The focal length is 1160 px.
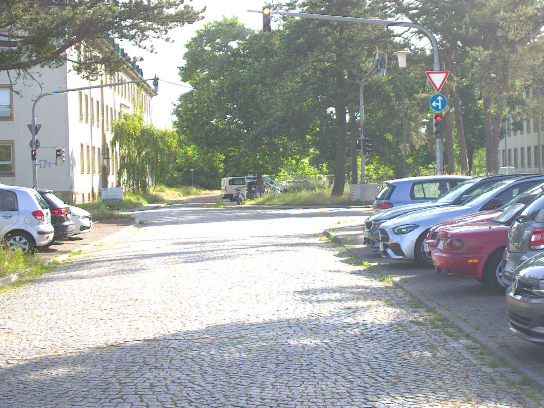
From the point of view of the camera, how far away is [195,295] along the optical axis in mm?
14965

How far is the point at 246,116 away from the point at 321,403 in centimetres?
7113

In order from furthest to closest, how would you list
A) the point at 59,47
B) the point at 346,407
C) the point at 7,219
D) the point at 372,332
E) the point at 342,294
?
the point at 59,47 > the point at 7,219 > the point at 342,294 > the point at 372,332 > the point at 346,407

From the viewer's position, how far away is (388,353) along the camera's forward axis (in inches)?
400

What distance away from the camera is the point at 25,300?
1548 centimetres

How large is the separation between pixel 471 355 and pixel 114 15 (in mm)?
31594

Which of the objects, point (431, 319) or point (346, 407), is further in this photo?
point (431, 319)

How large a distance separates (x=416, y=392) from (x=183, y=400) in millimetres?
1682

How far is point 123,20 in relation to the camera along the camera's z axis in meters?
42.4

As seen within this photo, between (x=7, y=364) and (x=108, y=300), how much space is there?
4.87 m

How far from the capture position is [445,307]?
13.8m

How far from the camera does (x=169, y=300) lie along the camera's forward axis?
47.3ft

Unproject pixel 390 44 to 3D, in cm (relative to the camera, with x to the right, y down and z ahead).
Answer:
(625, -839, 6145)

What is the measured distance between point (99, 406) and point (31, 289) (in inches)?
381

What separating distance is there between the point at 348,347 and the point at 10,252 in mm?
11640

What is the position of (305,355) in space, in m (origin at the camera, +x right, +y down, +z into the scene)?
(0.28, 1.29, 9.97)

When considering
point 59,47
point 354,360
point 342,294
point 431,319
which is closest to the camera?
point 354,360

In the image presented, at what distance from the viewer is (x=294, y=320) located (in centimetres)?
1244

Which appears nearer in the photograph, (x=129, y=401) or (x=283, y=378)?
(x=129, y=401)

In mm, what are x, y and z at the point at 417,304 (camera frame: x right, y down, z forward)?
(1828, 1246, 14626)

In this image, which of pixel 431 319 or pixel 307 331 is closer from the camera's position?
pixel 307 331

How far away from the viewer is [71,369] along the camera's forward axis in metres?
9.42

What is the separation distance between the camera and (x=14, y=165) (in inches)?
2969
